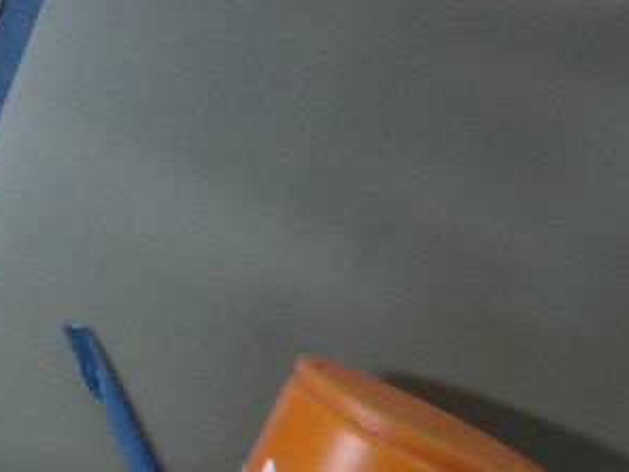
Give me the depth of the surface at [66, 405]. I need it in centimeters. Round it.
Approximately 20 cm
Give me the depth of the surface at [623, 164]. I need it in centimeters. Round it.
Approximately 18 cm
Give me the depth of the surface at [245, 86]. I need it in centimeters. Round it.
Approximately 20 cm
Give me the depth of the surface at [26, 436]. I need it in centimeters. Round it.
Approximately 20 cm
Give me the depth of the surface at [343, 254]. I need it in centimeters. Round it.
Approximately 19 cm
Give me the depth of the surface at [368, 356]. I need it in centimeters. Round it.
Approximately 19 cm
